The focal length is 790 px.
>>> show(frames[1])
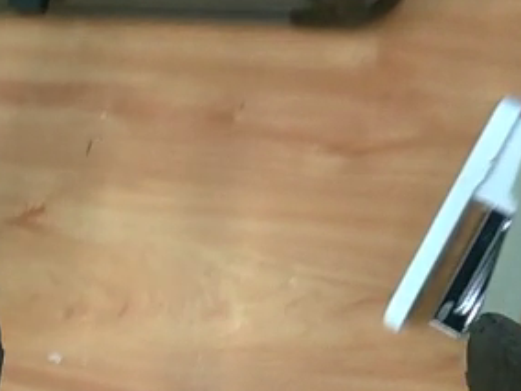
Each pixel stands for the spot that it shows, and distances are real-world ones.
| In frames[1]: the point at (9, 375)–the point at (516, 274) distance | 0.240 m |
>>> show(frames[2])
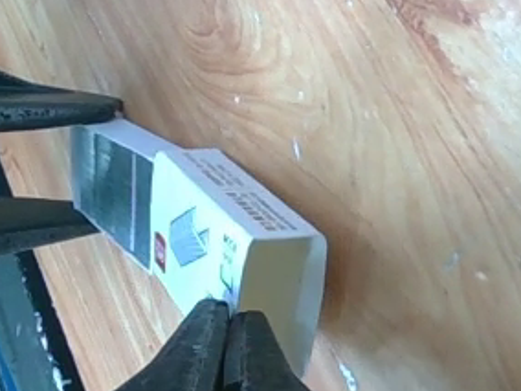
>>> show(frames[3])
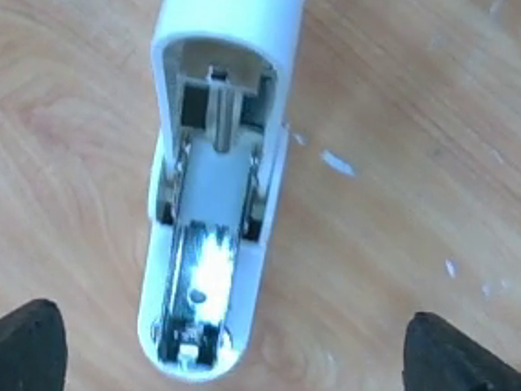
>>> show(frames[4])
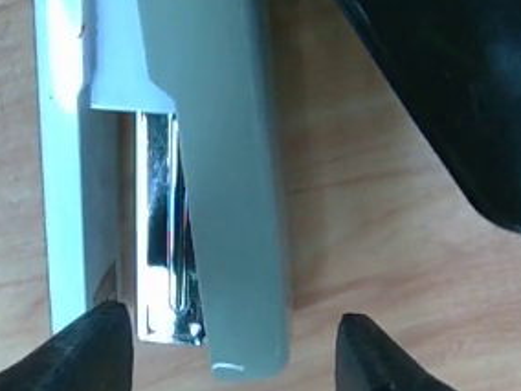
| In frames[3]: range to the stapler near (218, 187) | 0.170 m |
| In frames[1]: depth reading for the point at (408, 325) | 0.333 m |
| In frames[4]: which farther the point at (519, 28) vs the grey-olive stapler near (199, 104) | The grey-olive stapler near (199, 104) |
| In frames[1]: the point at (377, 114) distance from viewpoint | 0.353 m |
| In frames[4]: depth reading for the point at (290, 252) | 0.182 m |
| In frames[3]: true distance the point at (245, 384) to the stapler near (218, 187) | 0.059 m |
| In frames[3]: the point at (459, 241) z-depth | 0.191 m |
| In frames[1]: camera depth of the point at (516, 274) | 0.298 m |
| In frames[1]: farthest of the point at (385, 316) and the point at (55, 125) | The point at (55, 125) |
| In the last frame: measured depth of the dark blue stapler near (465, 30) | 0.103 m |
